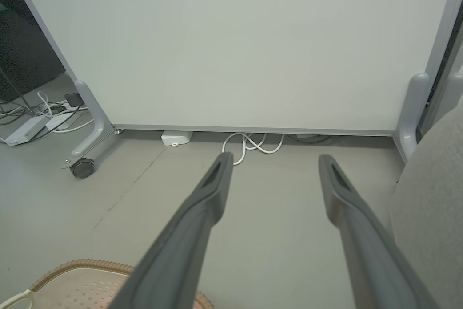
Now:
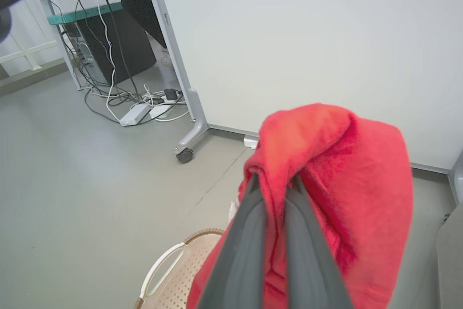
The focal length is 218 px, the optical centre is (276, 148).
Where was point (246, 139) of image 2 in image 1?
[165, 136]
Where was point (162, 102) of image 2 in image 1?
[64, 110]
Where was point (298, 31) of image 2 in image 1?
out of view
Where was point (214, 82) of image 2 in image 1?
[102, 66]
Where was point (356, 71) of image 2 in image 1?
[267, 23]
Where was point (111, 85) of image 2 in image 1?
[5, 101]
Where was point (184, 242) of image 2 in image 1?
[30, 289]
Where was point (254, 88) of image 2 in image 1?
[153, 67]
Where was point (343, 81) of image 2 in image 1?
[255, 40]
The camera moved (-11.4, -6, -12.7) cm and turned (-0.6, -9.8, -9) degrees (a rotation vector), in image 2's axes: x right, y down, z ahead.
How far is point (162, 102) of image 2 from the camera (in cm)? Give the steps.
In image 1: (64, 110)
Lens distortion: too large to triangulate
Estimated depth: about 128.1 cm
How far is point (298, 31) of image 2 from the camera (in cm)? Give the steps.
In image 1: out of view, so can't triangulate
Estimated depth: about 58.2 cm
